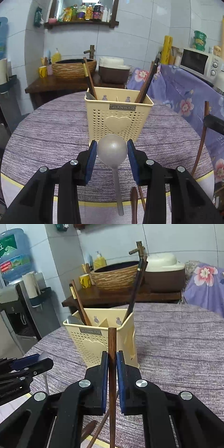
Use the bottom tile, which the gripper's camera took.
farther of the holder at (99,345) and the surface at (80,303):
the surface at (80,303)
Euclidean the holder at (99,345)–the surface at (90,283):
99.8 centimetres
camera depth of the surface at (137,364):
34.4 centimetres
